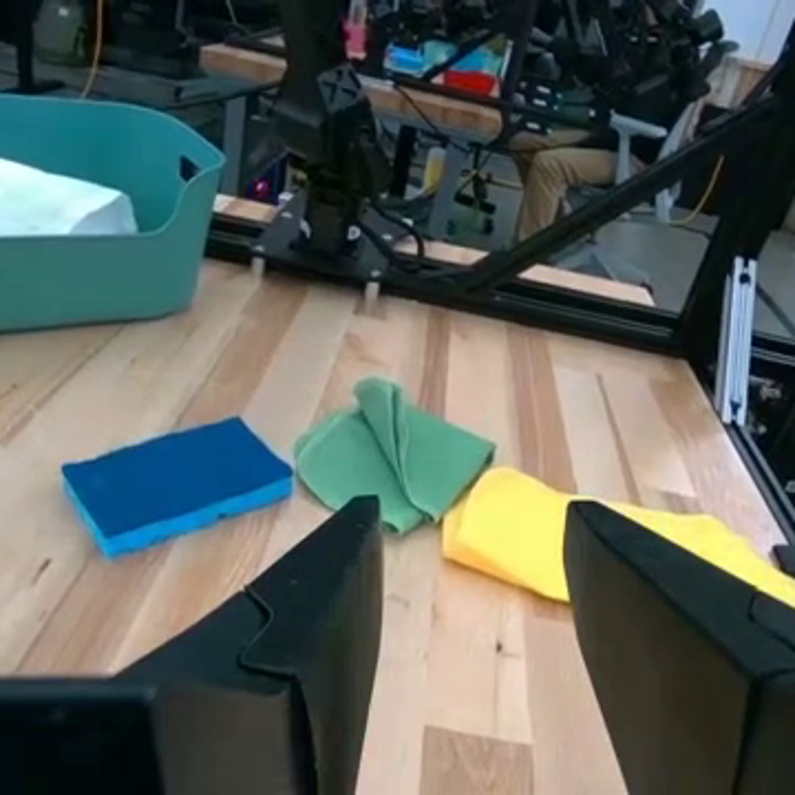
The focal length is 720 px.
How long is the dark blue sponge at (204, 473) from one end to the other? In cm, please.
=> 11.0 cm.
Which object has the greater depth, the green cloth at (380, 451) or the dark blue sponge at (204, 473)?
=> The green cloth.
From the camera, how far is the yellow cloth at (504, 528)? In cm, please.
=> 42.6 cm.
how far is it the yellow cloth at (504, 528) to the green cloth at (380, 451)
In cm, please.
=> 9.7 cm.
